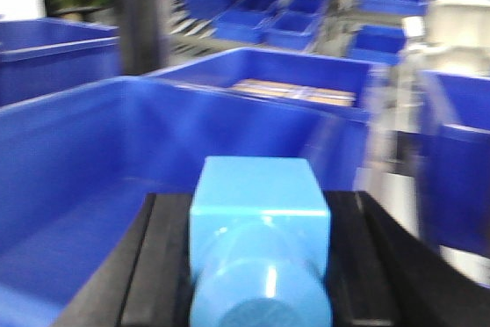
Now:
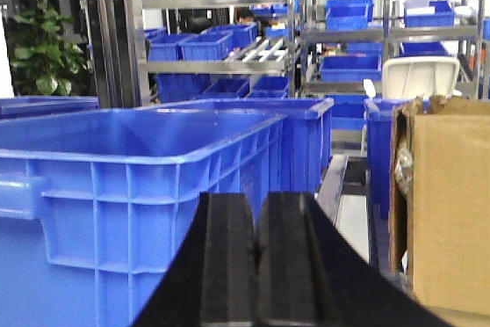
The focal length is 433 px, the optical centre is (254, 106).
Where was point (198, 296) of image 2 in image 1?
on the gripper
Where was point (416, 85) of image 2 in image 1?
[465, 31]
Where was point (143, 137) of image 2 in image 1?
[163, 114]
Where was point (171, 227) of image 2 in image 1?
out of view
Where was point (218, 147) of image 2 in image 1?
hidden
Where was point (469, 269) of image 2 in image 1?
out of view
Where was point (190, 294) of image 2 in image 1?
on the gripper
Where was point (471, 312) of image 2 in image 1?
out of view
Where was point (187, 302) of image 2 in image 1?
on the gripper
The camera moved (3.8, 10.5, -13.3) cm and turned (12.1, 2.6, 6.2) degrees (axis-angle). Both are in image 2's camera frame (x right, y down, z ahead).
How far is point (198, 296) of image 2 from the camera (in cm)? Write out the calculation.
In image 1: it moves with the camera, so can't triangulate
Depth: about 7.8 cm
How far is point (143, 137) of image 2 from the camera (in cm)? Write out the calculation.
In image 1: (163, 114)
Lens distortion: small
With the camera's turn undone = (163, 114) rotated by (-12.1, -2.6, -6.2) degrees = (146, 219)
Parallax in y = 219 - 137 = 82 px
Pixels from centre = 219 - 106 = 113 px
Depth = (focal length * move down - pixels from centre * move ahead) / parallax = (433 * 10.5 - 113 * (-13.3)) / 82 = (4546.5 - (-1502.9)) / 82 = 6049.4 / 82 = 73.8 cm
